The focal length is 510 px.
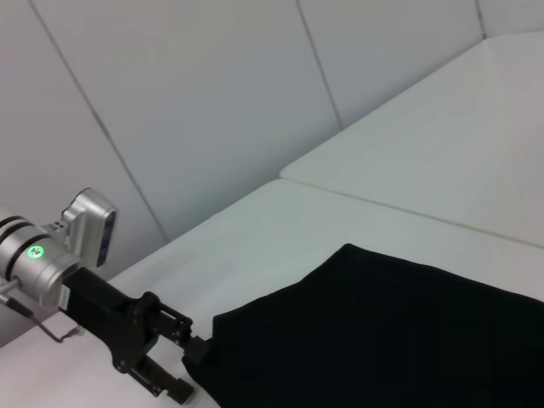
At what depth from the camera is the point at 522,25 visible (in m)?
1.012

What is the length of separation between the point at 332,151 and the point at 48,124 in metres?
0.451

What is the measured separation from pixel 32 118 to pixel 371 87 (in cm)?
59.3

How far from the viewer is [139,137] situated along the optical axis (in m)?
0.826

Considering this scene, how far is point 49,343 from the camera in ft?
2.246

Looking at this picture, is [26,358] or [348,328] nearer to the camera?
[348,328]

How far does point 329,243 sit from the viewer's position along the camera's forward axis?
2.055 feet

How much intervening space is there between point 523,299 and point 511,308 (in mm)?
14

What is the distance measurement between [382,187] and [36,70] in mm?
514

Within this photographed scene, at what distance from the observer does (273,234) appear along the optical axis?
2.312ft

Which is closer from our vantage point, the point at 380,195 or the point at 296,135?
the point at 380,195

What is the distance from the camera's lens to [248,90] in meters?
0.884

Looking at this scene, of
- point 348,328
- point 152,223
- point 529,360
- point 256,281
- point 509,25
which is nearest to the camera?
point 529,360

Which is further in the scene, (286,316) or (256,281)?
(256,281)

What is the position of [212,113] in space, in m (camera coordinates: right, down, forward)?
(-0.108, -0.155, 0.867)

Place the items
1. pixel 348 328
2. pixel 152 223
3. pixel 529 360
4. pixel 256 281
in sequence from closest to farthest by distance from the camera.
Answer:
pixel 529 360 → pixel 348 328 → pixel 256 281 → pixel 152 223

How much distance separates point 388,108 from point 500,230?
1.617ft

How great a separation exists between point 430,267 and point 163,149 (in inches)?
19.77

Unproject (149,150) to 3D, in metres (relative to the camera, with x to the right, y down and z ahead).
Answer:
(-0.207, -0.090, 0.837)

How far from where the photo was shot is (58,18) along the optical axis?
736 millimetres

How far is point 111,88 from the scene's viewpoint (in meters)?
0.790

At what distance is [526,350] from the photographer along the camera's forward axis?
38.2 cm

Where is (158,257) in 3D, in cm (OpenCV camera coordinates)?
(-18.1, 8.0, 78.7)
